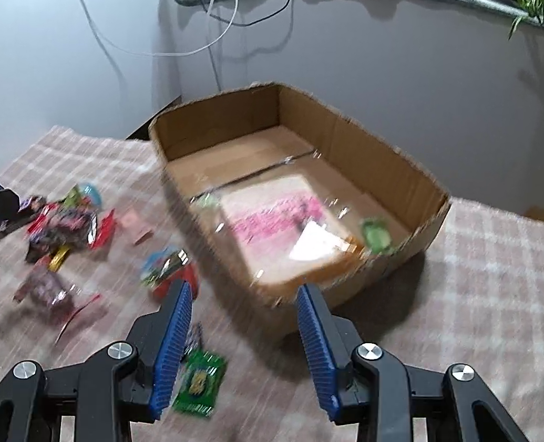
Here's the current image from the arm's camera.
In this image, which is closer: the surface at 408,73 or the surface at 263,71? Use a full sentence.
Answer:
Between the surface at 408,73 and the surface at 263,71, the lens is nearest to the surface at 408,73.
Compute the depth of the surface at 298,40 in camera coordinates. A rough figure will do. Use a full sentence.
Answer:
The distance from the camera to the surface at 298,40 is 24 inches.
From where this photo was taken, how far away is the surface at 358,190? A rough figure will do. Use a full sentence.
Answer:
The distance from the camera to the surface at 358,190 is 12 inches.
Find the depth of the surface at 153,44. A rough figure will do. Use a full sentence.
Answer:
The camera sees the surface at 153,44 at a depth of 25 inches.
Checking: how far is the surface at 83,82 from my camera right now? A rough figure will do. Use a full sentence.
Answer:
From the lens, the surface at 83,82 is about 19 inches away.
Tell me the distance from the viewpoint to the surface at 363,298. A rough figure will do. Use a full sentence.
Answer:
In camera coordinates, the surface at 363,298 has a depth of 9 inches.
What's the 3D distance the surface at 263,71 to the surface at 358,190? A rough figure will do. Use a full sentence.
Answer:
From the surface at 263,71 to the surface at 358,190 it is 19 inches.
